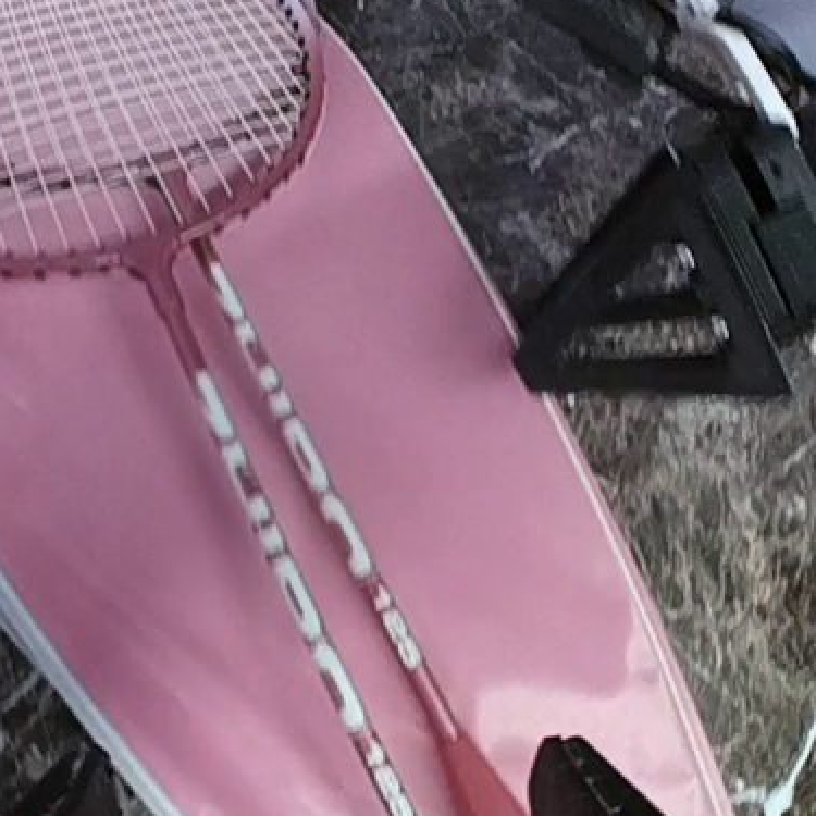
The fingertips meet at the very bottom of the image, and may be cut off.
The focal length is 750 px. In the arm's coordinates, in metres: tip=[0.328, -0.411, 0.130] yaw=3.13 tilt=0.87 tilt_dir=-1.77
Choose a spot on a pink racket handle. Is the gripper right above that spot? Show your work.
Pink racket handle: at (151, 260)
Spot straight below the gripper: (243, 746)
Error right in the picture ≈ -0.035 m
Error up in the picture ≈ 0.147 m
Picture right, in the arm's axes = (cos(yaw), sin(yaw)) = (cos(3.13), sin(3.13)) = (-1.000, 0.012)
Picture up, in the arm's axes = (-sin(yaw), cos(yaw)) = (-0.012, -1.000)
Move = error right * picture right + error up * picture up = -0.035 * (-1.000, 0.012) + 0.147 * (-0.012, -1.000) = (0.033, -0.147) m
Target = tip + move = (0.328, -0.411) + (0.033, -0.147) = (0.361, -0.558) m
Length of the move = sqrt(0.033^2 + (-0.147)^2) = 0.151 m
Lined up (within 0.02 m)? 0.151 >= 0.02, so no
